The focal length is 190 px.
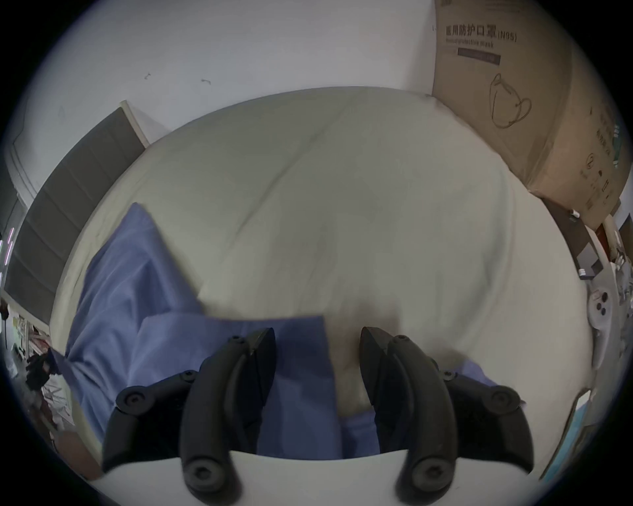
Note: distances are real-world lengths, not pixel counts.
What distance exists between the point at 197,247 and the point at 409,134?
33.9 cm

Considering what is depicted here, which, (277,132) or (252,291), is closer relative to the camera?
(252,291)

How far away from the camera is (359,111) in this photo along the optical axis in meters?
0.312

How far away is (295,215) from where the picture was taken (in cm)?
16.6

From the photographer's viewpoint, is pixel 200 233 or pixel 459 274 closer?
pixel 459 274

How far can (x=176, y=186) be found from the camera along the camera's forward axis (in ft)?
0.811

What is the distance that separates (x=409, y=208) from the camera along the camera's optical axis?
0.157 metres

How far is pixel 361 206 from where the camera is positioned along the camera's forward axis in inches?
6.41

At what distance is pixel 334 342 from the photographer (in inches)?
4.24

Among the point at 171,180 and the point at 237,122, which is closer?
the point at 171,180

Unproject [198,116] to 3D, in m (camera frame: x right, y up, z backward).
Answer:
(-0.583, 0.677, -0.642)

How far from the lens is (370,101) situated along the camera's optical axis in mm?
360

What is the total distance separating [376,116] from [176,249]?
0.402 metres

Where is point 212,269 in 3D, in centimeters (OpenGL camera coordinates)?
(-9.0, -1.4, -14.7)

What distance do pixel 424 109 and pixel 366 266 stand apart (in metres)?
0.485

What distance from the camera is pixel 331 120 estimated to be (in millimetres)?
291

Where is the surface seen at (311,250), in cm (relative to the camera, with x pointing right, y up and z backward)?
(-0.4, 0.2, -14.4)

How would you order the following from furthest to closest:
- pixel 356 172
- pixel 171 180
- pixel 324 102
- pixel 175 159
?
1. pixel 324 102
2. pixel 175 159
3. pixel 171 180
4. pixel 356 172

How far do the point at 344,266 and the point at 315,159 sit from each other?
15.1 centimetres

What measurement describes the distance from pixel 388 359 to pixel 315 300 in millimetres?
64

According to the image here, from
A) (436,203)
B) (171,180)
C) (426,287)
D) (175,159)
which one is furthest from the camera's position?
(175,159)

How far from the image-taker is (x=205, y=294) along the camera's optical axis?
0.135 meters

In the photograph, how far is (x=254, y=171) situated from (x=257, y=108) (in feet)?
1.340
